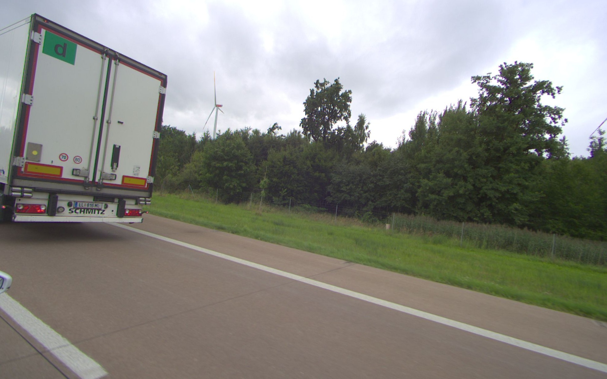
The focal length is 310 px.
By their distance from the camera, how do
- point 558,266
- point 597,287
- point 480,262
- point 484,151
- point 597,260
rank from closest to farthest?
point 597,287 < point 480,262 < point 558,266 < point 597,260 < point 484,151

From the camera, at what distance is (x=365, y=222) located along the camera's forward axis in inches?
1365

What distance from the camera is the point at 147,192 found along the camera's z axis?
636 centimetres

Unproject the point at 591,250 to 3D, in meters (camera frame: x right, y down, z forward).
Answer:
(20.03, 3.54, 21.82)

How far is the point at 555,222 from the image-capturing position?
30696 mm

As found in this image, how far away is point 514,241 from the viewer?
923 inches

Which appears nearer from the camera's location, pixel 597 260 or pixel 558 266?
pixel 558 266

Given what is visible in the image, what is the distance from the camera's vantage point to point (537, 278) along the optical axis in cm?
1274

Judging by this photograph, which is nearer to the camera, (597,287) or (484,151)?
(597,287)

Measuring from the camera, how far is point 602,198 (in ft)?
102

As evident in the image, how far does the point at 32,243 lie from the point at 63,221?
5.17 ft

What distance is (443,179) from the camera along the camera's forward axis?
3020 centimetres

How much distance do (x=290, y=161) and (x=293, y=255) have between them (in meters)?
31.6

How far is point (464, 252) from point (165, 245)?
691 inches

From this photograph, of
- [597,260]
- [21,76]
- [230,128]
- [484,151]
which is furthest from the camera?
[230,128]

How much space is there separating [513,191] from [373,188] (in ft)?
45.4

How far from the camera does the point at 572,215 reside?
31630mm

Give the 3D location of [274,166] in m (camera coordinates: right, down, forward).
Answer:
(-3.97, -3.86, 40.33)

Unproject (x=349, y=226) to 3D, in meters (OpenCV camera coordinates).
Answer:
(3.78, 2.39, 26.60)

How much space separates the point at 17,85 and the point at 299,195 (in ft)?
111

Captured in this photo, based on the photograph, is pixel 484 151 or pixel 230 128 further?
pixel 230 128

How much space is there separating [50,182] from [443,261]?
47.9 feet

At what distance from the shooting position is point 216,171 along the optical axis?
134 ft
